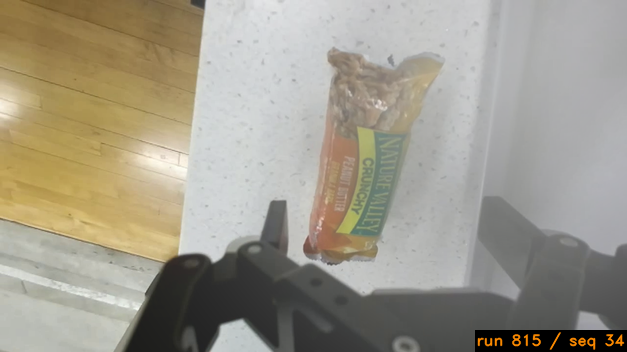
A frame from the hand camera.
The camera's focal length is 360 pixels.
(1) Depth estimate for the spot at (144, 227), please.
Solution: It's 1.49 metres away.
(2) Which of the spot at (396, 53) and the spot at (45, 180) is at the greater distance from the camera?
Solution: Probably the spot at (45, 180).
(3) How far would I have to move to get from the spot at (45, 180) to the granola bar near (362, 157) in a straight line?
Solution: Around 1.66 metres.
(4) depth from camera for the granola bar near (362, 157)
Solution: 0.17 metres, roughly.
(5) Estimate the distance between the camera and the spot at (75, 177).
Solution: Approximately 1.39 metres.
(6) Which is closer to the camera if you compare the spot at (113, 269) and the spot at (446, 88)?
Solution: It's the spot at (446, 88).
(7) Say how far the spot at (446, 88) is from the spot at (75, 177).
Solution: Around 1.58 metres.
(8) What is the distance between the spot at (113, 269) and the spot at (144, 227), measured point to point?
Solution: Around 0.34 metres, point to point.
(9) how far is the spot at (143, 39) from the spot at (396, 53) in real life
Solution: Roughly 1.13 metres in a straight line.
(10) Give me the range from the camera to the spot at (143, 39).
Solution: I'd say 1.09 metres.
